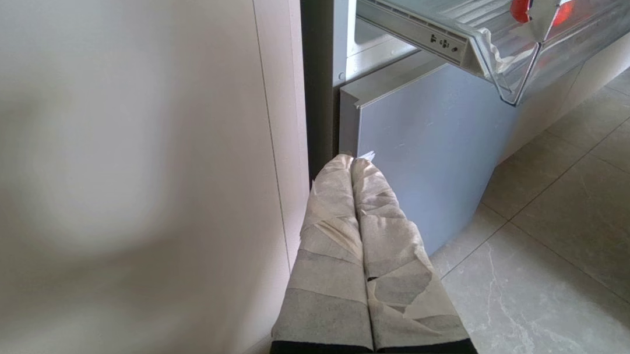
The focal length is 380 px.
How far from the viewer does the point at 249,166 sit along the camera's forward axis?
1.953 feet

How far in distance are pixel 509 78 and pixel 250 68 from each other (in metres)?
0.319

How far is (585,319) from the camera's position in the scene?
1130mm

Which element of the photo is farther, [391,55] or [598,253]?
[598,253]

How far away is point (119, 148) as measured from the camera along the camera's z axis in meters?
0.440

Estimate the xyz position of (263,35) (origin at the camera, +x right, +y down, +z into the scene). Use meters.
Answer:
(-0.063, -0.174, 0.476)

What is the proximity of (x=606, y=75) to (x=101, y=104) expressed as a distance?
225.4 centimetres

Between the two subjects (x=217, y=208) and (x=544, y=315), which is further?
(x=544, y=315)

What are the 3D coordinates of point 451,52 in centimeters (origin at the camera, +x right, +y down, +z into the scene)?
(17.0, -15.5, 47.9)

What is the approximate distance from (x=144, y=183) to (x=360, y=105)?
0.310m

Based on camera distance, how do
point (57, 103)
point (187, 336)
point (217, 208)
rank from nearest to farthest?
point (57, 103), point (217, 208), point (187, 336)

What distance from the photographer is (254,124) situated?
55.1 cm

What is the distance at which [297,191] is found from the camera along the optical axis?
2.349 feet

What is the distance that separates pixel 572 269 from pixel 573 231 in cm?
17.0

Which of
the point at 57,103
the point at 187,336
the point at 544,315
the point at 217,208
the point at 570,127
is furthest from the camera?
the point at 570,127

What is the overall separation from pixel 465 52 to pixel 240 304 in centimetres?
65.4

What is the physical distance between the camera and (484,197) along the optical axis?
1.469 meters

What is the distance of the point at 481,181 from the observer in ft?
3.716

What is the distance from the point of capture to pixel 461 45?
462 mm

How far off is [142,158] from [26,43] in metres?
0.168

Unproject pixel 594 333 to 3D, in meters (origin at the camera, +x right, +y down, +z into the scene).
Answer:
(0.824, 0.463, 1.102)

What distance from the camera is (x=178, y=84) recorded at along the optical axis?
44.2 centimetres

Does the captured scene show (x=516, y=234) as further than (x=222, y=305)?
Yes
